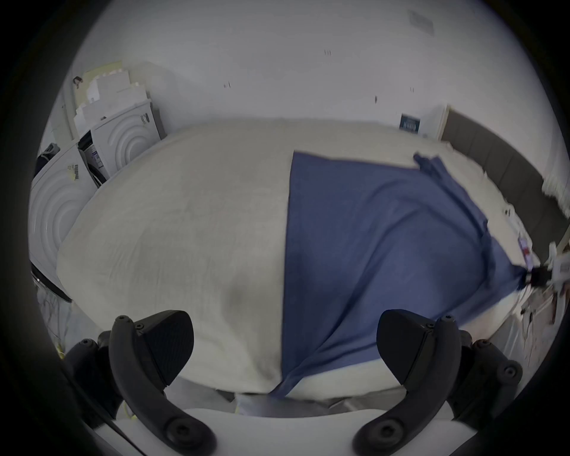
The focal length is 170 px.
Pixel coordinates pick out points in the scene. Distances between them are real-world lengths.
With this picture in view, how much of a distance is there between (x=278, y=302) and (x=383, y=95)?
1.292 metres

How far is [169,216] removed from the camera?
310 mm

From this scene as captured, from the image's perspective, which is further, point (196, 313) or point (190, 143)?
point (190, 143)

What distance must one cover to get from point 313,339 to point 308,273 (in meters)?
0.091

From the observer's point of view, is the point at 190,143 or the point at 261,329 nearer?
the point at 261,329

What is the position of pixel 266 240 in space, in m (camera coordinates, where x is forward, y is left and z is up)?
(0.268, 0.031, -0.018)

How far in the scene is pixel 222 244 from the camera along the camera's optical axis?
264 millimetres

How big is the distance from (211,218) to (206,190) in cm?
10.3

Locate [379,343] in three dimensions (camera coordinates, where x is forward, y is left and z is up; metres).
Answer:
(0.069, -0.052, -0.064)

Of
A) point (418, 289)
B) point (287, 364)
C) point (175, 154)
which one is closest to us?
point (287, 364)

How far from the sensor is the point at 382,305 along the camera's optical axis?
191 mm

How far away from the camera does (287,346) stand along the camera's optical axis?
0.546ft

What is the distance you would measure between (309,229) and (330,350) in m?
0.185

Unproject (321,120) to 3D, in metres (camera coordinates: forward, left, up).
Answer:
(0.810, -0.201, 0.610)

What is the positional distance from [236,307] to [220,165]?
0.393m

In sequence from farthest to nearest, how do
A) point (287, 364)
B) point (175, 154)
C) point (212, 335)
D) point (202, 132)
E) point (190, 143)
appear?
point (202, 132) → point (190, 143) → point (175, 154) → point (212, 335) → point (287, 364)

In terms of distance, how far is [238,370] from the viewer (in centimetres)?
14.8

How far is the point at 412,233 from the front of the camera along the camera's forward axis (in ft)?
0.871

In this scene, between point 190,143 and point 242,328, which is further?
point 190,143

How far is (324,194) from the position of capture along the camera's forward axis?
336 mm

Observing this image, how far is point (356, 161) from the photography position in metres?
0.433

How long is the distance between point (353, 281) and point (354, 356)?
0.103m

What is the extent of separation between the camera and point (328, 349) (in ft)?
0.530
